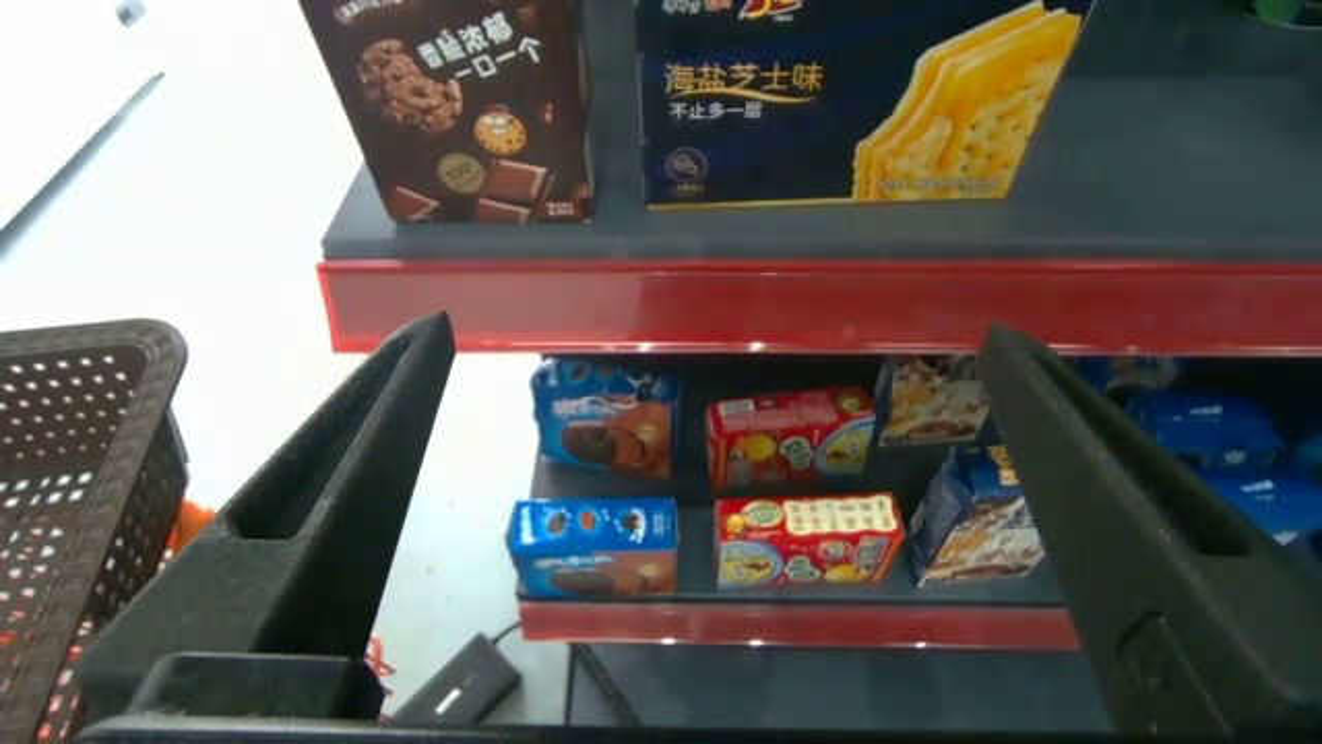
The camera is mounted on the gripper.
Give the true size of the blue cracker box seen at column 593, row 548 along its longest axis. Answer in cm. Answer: 12.8
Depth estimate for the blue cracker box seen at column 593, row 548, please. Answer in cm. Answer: 52.6
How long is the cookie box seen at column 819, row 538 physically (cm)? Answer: 14.7
